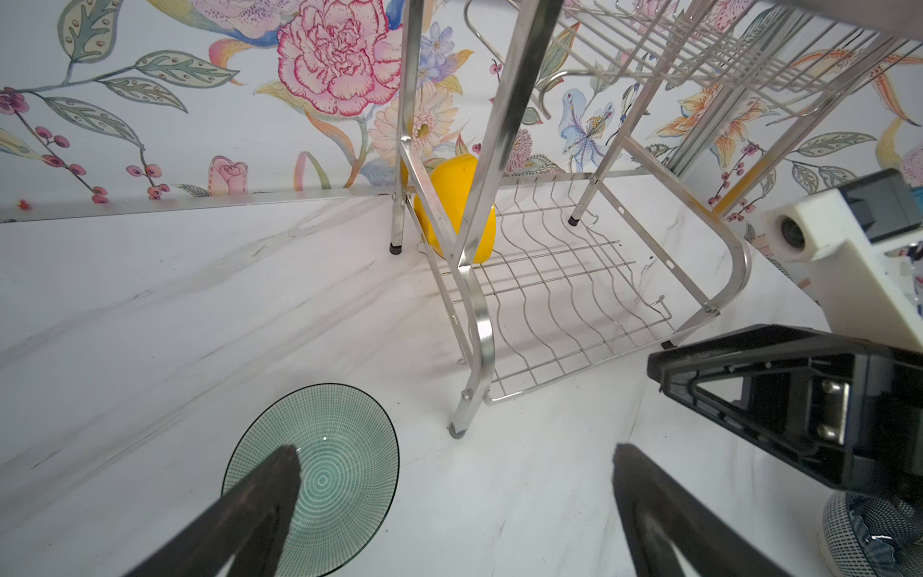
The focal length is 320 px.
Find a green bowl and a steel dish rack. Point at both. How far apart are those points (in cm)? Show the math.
Green bowl: at (328, 419), depth ≈ 26.5 cm
Steel dish rack: at (549, 309), depth ≈ 42.9 cm
Difference in the image plane ≈ 23.9 cm
Depth difference = 42.9 - 26.5 = 16.4 cm
Straight-line distance = √(difference in the image plane² + depth difference²) = √(23.9² + 16.4²) = 29.0 cm
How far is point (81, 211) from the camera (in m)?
0.400
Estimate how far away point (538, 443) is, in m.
0.324
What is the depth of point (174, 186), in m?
0.432
